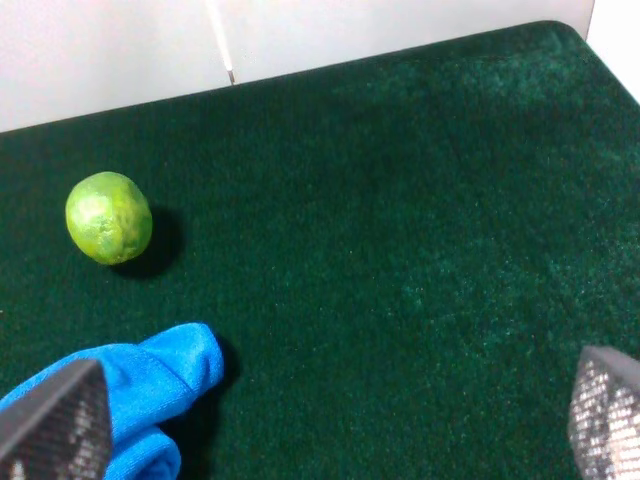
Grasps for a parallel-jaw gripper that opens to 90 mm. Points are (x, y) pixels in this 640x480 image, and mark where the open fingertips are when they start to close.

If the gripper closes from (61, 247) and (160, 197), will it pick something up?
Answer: Yes

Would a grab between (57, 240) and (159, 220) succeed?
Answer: Yes

